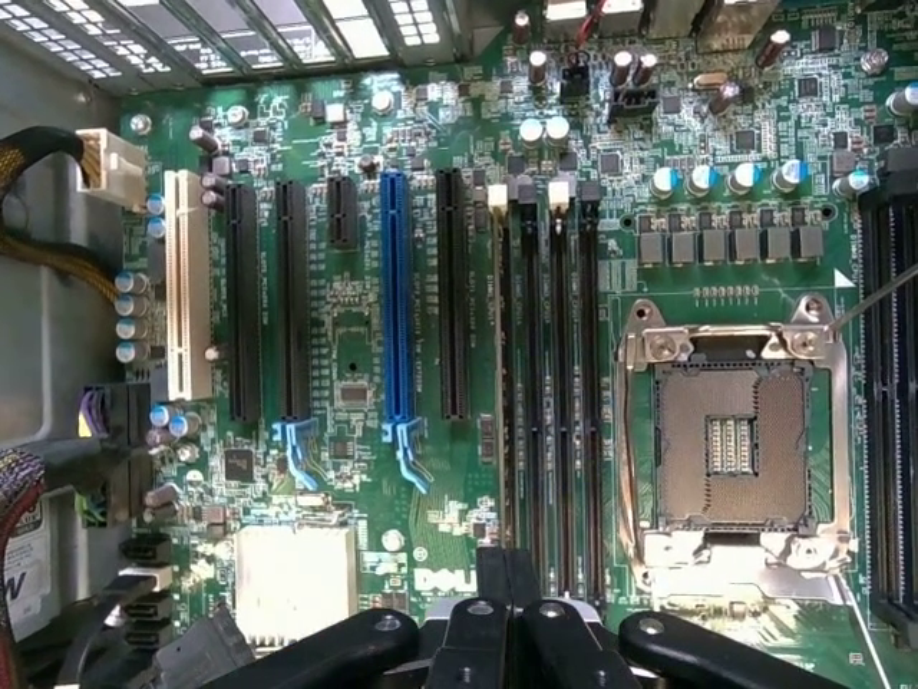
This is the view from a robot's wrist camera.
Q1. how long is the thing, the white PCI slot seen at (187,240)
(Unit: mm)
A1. close to 85 millimetres

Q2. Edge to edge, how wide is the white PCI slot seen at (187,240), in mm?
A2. About 16 millimetres across.

